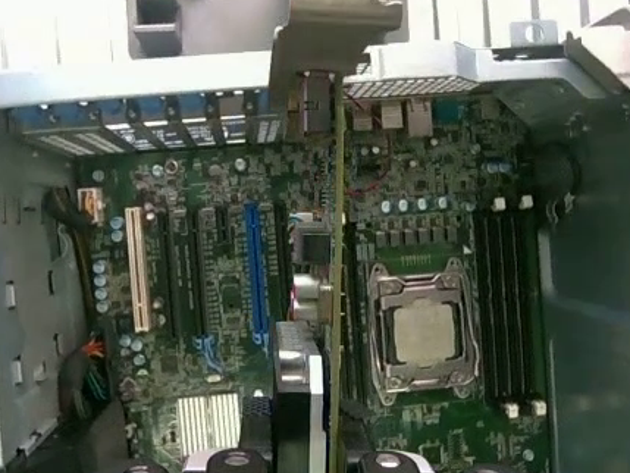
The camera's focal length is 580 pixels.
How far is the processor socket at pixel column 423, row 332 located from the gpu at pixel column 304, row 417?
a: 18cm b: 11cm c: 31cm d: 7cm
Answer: c: 31cm
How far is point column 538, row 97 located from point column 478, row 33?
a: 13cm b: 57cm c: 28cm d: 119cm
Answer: a: 13cm
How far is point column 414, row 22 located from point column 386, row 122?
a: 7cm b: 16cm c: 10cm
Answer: c: 10cm
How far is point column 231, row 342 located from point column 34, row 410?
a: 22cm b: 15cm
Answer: b: 15cm
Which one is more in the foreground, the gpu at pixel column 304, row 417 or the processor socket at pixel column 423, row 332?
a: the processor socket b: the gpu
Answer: b: the gpu
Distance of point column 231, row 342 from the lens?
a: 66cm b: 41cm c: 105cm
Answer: b: 41cm
